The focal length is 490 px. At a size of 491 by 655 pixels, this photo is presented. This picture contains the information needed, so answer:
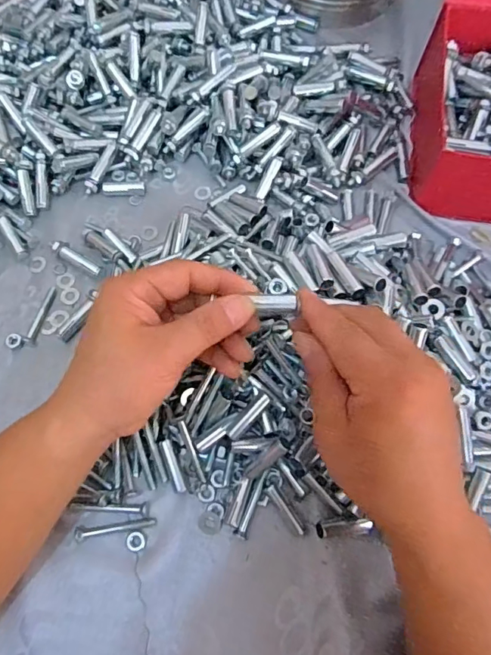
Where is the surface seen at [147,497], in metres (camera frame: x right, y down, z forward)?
(-0.072, 0.124, 0.351)

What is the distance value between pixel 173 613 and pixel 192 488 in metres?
0.082

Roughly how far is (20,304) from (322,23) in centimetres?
45.9

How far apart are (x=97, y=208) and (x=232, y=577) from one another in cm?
33.6

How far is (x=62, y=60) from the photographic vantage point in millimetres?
482

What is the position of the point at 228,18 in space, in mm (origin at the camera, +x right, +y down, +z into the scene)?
(-19, -333, 535)

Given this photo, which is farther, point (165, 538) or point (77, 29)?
point (77, 29)

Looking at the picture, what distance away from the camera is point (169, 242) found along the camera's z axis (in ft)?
1.377

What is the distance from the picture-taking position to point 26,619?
1.033 feet

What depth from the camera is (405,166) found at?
485mm

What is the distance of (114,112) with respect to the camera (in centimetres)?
49.1

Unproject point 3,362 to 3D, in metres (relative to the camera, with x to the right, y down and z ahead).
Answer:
(-0.198, 0.029, 0.386)

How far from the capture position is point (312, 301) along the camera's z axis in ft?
0.980

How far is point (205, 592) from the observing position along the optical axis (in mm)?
332

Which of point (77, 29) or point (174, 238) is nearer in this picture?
point (174, 238)

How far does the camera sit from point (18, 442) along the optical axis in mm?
274

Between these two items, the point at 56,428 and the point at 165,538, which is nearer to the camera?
the point at 56,428

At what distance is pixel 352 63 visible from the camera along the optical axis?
51.3 cm

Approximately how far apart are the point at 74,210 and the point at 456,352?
350 mm

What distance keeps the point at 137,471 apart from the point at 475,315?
28.5cm

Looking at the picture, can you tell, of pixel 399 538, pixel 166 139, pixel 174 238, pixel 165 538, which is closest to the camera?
pixel 399 538

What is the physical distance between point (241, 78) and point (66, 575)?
456 millimetres

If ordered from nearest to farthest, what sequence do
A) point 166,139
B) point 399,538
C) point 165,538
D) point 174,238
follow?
point 399,538
point 165,538
point 174,238
point 166,139
